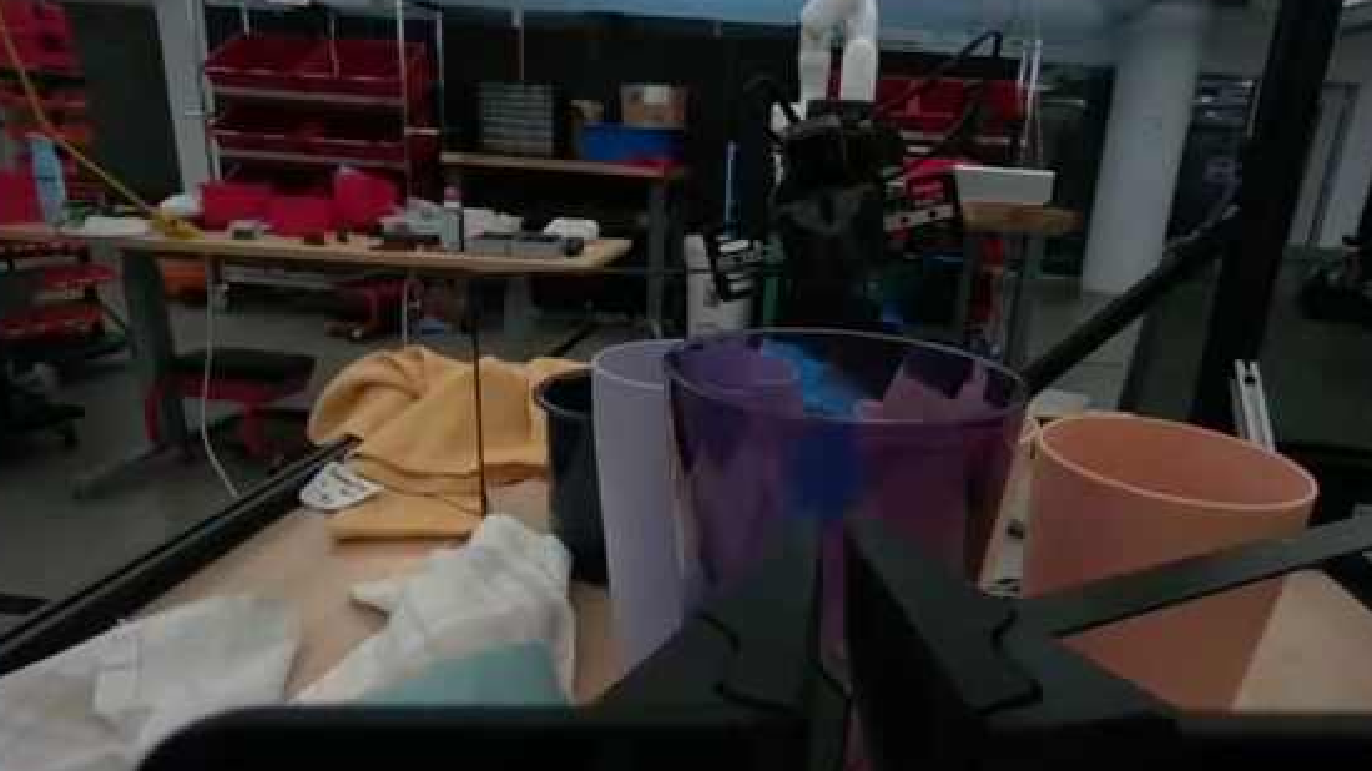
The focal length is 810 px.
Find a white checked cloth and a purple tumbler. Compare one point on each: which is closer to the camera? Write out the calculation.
White checked cloth: at (68, 719), depth: about 33.8 cm
Purple tumbler: at (866, 435), depth: about 17.9 cm
Depths: 17.9 < 33.8
Answer: purple tumbler
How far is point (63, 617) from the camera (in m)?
0.411
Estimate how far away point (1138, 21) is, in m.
5.287
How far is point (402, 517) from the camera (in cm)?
55.0
